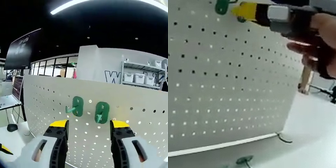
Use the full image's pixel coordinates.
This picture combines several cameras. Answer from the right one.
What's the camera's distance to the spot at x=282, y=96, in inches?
Roughly 20.3in.

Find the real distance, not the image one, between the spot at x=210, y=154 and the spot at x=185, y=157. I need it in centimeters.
I get 6.2cm.

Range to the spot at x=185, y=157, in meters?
Estimated at 0.318m.

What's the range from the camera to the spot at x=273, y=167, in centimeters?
37.5cm from the camera.

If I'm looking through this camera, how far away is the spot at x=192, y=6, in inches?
Close to 10.0in.

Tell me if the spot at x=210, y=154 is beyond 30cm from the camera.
yes

